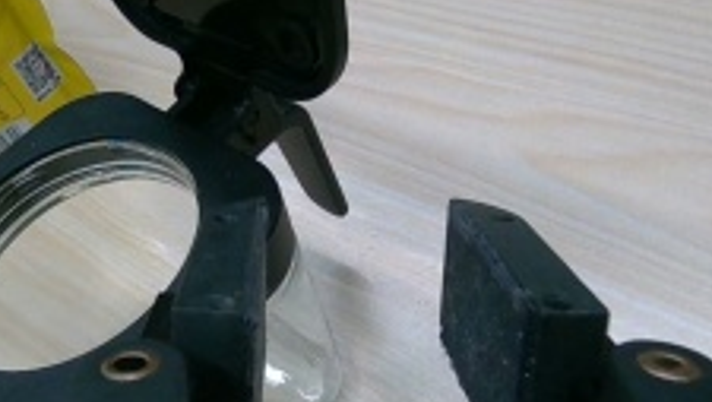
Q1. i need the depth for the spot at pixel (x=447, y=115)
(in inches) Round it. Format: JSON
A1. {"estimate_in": 10}

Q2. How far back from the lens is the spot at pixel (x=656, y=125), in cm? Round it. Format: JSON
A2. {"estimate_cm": 24}

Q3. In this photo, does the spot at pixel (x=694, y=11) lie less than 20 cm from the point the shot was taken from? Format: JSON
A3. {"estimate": false}

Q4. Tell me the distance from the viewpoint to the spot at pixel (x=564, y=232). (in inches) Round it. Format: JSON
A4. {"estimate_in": 9}

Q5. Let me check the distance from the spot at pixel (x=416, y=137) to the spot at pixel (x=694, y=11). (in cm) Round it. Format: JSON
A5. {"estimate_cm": 12}

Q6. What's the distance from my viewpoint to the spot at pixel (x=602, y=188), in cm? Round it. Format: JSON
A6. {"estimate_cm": 22}

